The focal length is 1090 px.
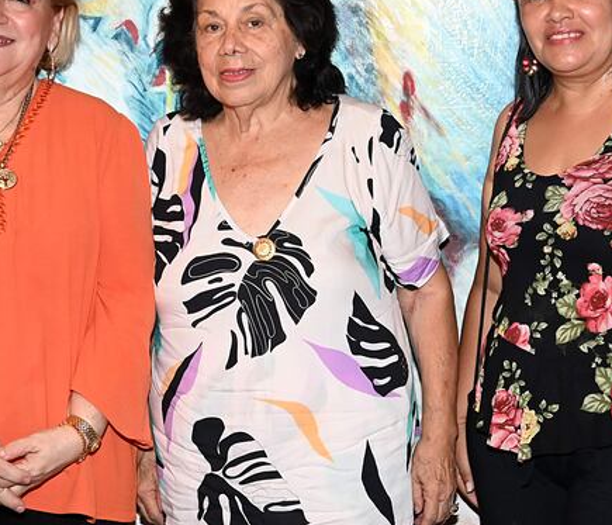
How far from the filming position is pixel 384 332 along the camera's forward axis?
206 centimetres

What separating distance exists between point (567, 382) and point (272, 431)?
1.74 feet

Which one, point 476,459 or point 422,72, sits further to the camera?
point 422,72

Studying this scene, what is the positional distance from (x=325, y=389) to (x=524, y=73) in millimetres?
739

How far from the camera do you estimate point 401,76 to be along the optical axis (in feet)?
8.19

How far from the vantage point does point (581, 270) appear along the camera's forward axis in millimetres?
1867

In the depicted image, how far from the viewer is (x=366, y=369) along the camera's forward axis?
2025mm

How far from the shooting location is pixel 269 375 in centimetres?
198

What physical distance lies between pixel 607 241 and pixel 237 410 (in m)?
0.71

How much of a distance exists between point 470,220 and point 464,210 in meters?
0.03

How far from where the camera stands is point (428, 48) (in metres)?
2.49

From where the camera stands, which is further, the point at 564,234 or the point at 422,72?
the point at 422,72

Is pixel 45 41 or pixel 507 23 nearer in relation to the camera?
pixel 45 41

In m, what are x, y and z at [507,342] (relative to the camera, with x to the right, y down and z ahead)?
(0.36, 0.14, 1.97)

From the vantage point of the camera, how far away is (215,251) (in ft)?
6.63

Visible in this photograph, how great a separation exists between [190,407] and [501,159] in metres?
0.75

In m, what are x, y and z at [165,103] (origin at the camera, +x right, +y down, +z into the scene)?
(-0.32, -0.37, 2.51)

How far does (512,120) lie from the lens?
2169 mm

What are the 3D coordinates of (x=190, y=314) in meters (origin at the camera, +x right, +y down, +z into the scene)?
(-0.21, 0.10, 2.03)

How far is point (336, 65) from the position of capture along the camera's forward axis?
2.50m

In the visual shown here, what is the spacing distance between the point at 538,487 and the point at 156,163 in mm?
947
